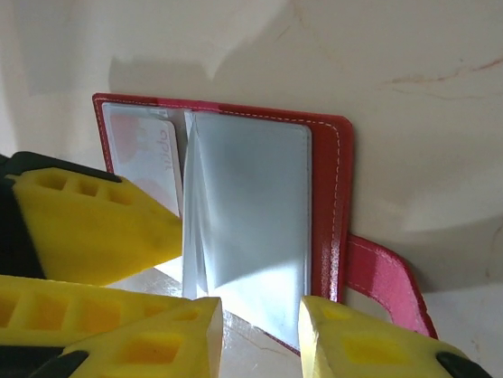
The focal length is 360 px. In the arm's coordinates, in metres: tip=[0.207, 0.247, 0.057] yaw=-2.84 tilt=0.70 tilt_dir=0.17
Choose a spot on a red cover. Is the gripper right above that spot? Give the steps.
Red cover: pixel (335, 205)
Spot straight below the gripper: (335, 251)
Offset right in the picture: about -0.002 m
Offset up in the picture: about 0.017 m
Picture right, in the arm's axes = (cos(yaw), sin(yaw)) = (cos(-2.84), sin(-2.84)) = (-0.955, -0.297)
Picture up, in the arm's axes = (-sin(yaw), cos(yaw)) = (0.297, -0.955)
Move = offset right * picture right + offset up * picture up = -0.002 * (-0.955, -0.297) + 0.017 * (0.297, -0.955) = (0.007, -0.016) m
New position = tip + move = (0.207, 0.247) + (0.007, -0.016) = (0.214, 0.231) m
Length of the move = sqrt(0.007^2 + (-0.016)^2) = 0.017 m
Lined up (within 0.02 m)? 0.017 < 0.02, so yes
